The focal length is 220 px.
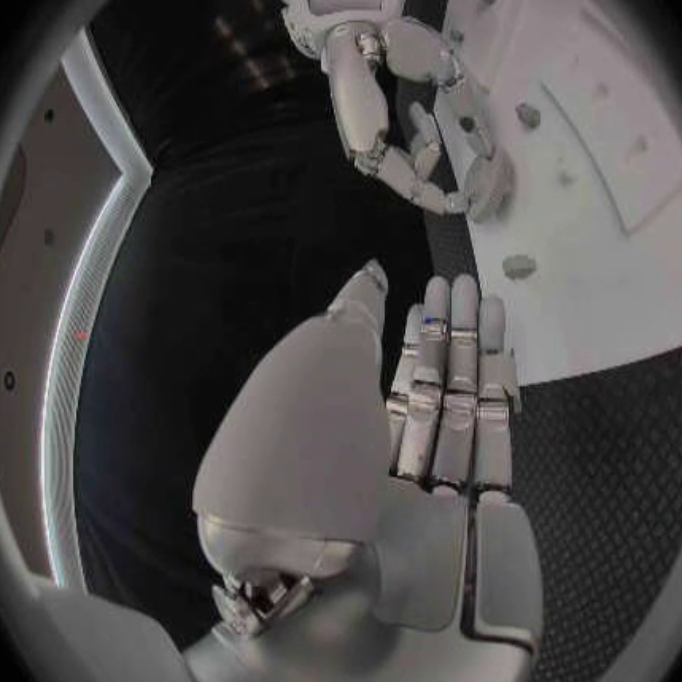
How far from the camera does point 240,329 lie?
733mm

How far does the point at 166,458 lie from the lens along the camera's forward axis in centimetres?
61.5

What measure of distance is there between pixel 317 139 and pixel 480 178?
44.73 inches

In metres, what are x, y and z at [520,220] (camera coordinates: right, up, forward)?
(0.154, 0.086, 0.137)

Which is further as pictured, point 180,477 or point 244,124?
point 244,124

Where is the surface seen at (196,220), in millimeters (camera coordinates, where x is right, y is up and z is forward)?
(-772, 515, 946)

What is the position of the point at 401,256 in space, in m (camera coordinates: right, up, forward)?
(0.210, 0.238, 0.723)

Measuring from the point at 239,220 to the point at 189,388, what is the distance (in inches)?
24.57

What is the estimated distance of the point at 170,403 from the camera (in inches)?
25.65

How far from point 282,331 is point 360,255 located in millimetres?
340

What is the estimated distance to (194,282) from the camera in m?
0.831

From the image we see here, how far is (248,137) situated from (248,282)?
3.010 ft

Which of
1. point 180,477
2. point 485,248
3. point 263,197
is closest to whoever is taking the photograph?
point 485,248

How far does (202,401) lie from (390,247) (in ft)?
2.619

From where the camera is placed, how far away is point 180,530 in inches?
21.44

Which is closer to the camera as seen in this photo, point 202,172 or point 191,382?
point 191,382

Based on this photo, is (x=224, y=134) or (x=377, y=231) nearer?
(x=377, y=231)

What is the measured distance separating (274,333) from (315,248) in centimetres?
28.9

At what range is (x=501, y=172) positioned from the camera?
13.4 centimetres

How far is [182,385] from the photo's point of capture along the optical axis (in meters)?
0.669

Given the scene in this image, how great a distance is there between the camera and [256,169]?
38.21 inches

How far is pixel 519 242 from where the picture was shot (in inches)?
5.70

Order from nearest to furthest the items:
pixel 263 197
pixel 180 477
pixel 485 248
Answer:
pixel 485 248 < pixel 180 477 < pixel 263 197
